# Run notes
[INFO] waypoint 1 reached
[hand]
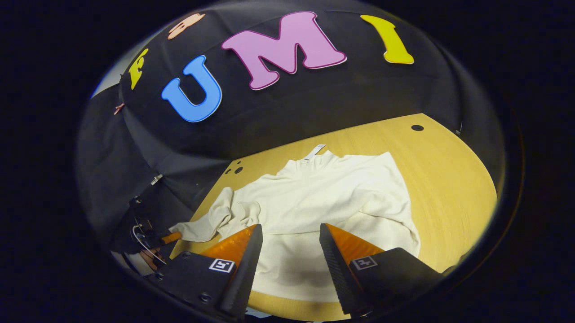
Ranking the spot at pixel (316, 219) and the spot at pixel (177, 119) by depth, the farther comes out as the spot at pixel (177, 119).
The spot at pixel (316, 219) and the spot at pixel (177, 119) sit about 819 mm from each other.
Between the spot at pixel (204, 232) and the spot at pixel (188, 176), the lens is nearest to the spot at pixel (204, 232).
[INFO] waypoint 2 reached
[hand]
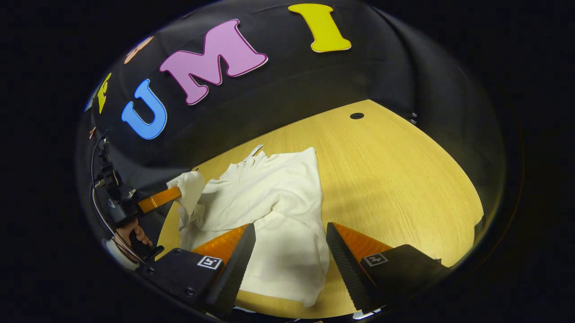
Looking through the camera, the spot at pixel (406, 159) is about 266 mm away.
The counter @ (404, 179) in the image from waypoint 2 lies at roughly 236 mm from the camera.
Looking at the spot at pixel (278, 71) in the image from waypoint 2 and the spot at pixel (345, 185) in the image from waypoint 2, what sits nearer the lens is the spot at pixel (345, 185) in the image from waypoint 2.
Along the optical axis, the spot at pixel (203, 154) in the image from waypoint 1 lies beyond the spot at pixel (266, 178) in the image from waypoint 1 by 261 mm.
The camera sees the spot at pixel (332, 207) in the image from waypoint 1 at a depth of 316 mm.
